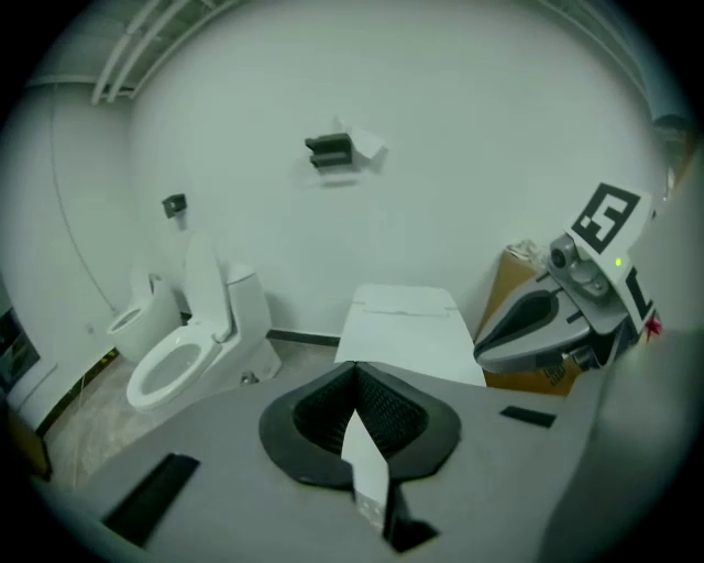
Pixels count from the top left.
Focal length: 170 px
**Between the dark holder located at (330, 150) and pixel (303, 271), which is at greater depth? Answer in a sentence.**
It's pixel (303, 271).

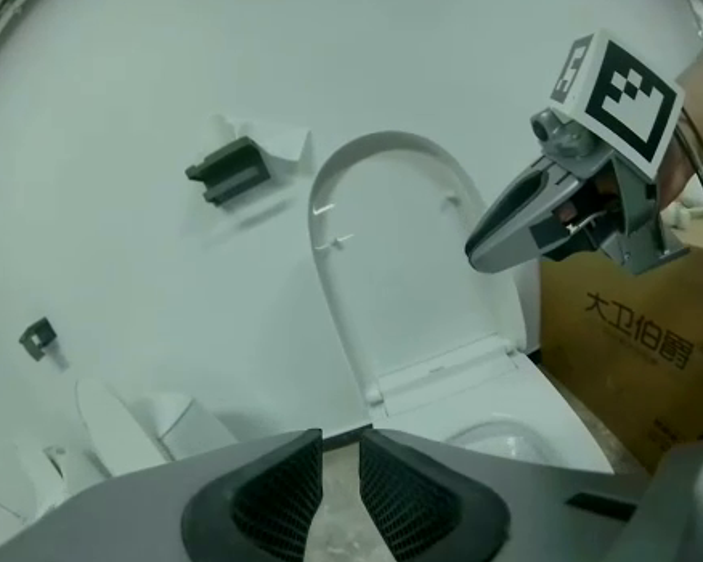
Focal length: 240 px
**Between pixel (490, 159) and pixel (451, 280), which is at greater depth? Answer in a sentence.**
It's pixel (490, 159).

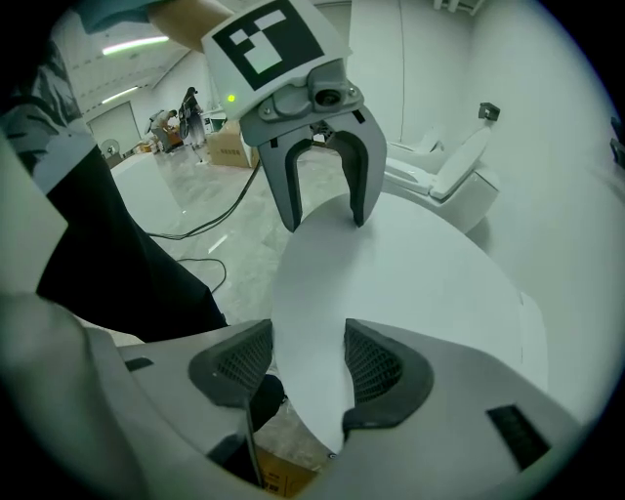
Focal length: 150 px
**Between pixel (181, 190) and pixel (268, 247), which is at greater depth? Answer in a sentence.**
It's pixel (181, 190).

